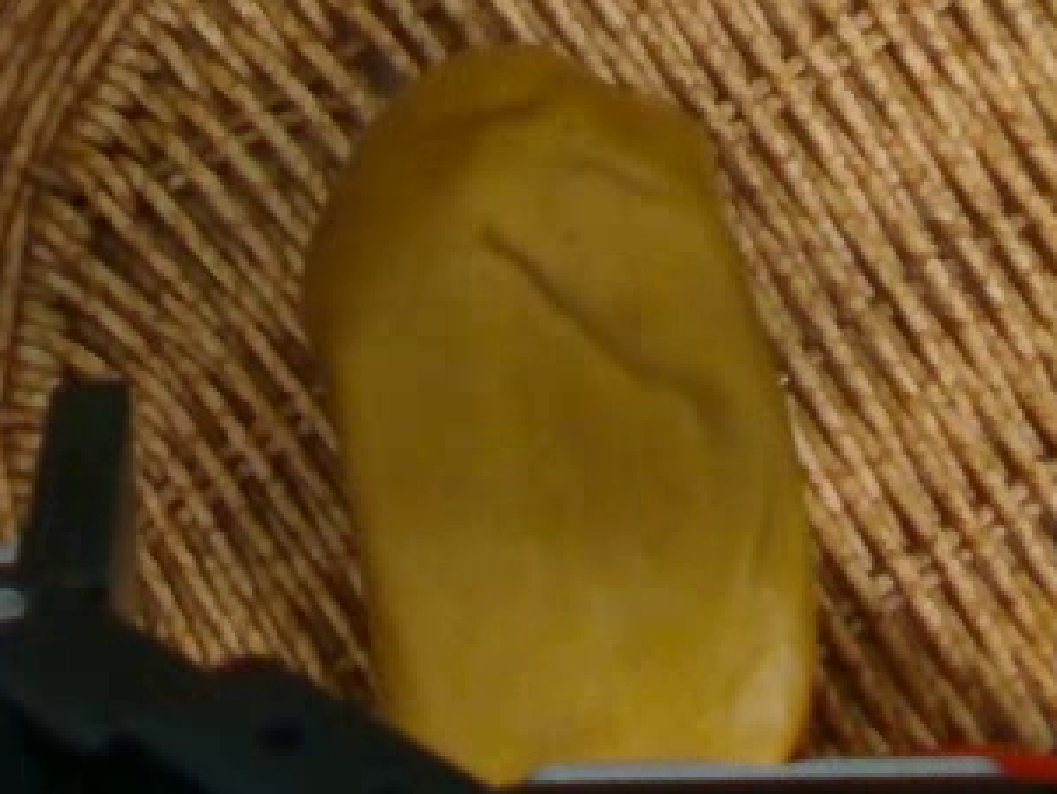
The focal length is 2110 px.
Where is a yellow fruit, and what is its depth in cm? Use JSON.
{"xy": [568, 410], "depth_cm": 21.8}
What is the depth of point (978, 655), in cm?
26.5
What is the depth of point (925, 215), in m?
0.271
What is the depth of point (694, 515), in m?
0.215
